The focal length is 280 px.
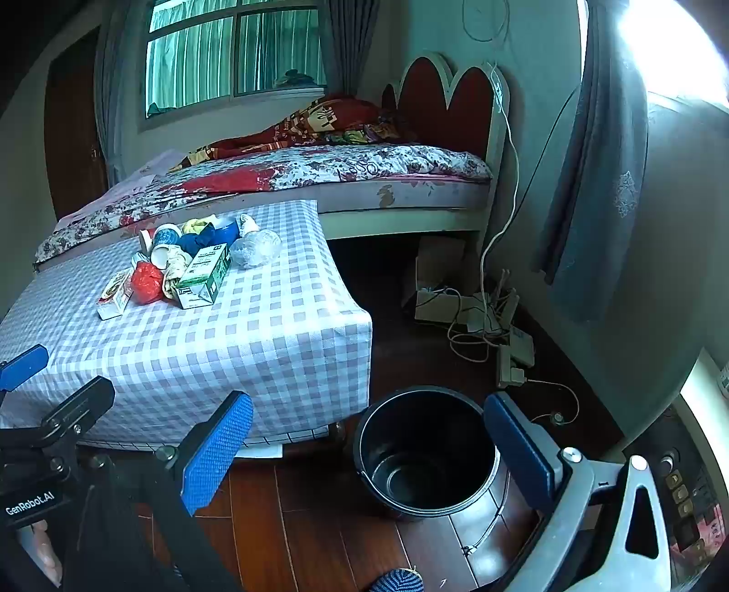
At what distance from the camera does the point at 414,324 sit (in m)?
0.994

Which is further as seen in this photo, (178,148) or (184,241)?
(178,148)

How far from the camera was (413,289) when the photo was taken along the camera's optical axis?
0.987 meters

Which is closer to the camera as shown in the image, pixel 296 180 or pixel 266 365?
pixel 266 365

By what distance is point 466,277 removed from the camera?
41.69 inches

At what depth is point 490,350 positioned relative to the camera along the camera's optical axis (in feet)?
2.917

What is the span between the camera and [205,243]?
44.9cm

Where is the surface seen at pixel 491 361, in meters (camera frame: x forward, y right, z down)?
(0.856, 0.411, 0.159)

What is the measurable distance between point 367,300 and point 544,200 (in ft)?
2.504

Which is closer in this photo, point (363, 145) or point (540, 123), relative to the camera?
point (540, 123)

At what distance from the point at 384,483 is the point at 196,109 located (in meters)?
2.548

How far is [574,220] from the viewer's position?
20.20 inches

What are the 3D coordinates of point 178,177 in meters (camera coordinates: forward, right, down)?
(0.881, -0.797, -0.575)

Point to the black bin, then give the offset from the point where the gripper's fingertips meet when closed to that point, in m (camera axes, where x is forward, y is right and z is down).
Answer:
[426,456], offset (0.446, 0.134, 0.292)

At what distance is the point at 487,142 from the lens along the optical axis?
2.872 ft

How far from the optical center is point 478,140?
91.8 cm

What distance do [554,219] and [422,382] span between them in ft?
1.951

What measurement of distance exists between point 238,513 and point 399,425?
433mm
